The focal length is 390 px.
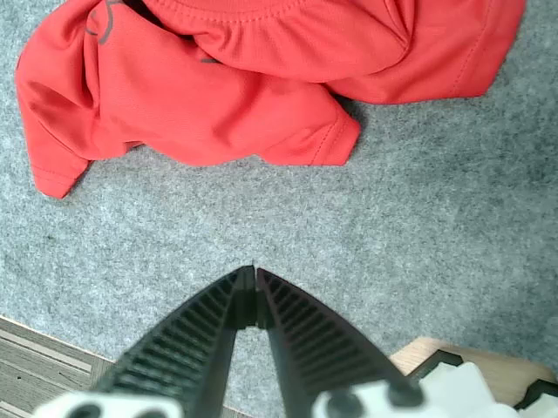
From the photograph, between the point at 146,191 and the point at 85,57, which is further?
the point at 146,191

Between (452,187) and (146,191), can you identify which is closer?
(452,187)

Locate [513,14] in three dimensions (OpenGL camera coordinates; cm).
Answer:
(11.5, 9.5, -19.1)

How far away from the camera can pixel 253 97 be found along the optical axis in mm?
206

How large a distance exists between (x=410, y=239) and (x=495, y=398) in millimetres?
101

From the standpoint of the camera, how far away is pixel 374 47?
7.57 inches

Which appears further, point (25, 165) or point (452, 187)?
point (25, 165)

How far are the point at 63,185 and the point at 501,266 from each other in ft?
0.915

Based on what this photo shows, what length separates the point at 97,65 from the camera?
0.696 ft

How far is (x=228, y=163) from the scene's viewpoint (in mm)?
244

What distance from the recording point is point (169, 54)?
0.194m

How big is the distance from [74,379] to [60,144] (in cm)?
96.5

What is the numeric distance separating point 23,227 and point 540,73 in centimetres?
34.4

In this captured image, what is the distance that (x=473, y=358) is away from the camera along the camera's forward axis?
221 mm

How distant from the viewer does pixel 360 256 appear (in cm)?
23.1

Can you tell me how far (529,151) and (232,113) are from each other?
0.513 ft

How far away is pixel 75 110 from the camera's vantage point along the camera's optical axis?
246 millimetres

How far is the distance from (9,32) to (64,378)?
0.997 metres

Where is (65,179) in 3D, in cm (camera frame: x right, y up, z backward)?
(-14.4, 2.1, -27.0)

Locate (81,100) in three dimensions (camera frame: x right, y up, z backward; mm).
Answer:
(-113, 64, -229)

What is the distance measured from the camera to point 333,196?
231mm
